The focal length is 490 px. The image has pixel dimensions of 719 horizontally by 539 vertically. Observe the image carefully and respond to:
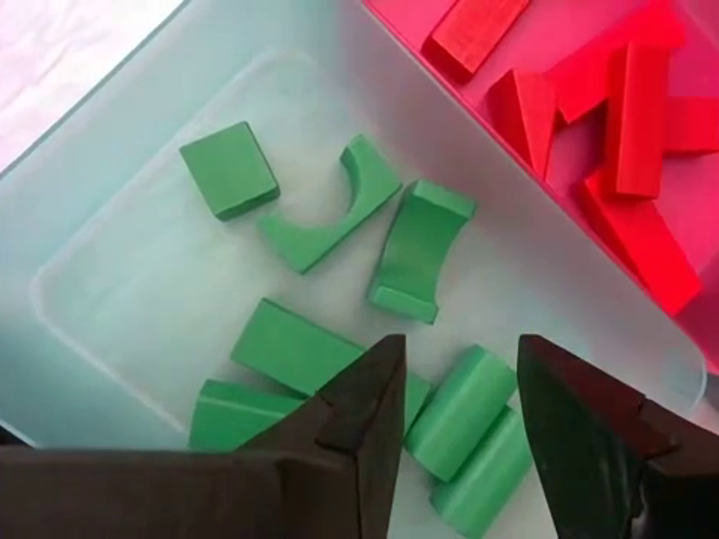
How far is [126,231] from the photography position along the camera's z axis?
0.230m

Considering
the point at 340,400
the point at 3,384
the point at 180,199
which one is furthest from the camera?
the point at 180,199

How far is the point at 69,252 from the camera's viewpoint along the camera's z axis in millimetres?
226

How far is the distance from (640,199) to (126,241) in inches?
9.93

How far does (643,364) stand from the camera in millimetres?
249

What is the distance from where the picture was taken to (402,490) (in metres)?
0.245

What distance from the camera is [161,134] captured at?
0.229 metres

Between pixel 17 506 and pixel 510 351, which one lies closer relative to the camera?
pixel 17 506

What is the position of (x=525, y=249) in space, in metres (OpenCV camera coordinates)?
(0.088, -0.011, 0.250)

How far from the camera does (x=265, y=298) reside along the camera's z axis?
0.227 meters

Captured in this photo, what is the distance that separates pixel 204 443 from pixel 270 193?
0.365ft

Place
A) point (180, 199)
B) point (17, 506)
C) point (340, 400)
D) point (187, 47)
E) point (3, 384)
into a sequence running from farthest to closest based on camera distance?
point (180, 199) > point (187, 47) > point (3, 384) > point (340, 400) > point (17, 506)

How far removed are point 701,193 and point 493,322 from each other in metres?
0.153

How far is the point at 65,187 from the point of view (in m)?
0.223

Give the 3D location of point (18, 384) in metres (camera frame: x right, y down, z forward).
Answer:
(-0.130, 0.044, 0.196)

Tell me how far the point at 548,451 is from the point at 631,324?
0.190 meters

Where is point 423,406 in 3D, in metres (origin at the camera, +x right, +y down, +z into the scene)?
(0.031, 0.067, 0.234)

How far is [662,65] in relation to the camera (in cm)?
23.5

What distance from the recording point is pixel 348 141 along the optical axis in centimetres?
24.3

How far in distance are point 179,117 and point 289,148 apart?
0.167 ft

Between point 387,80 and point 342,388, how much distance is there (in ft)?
0.642

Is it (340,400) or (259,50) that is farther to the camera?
(259,50)

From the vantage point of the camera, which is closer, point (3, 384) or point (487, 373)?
point (3, 384)
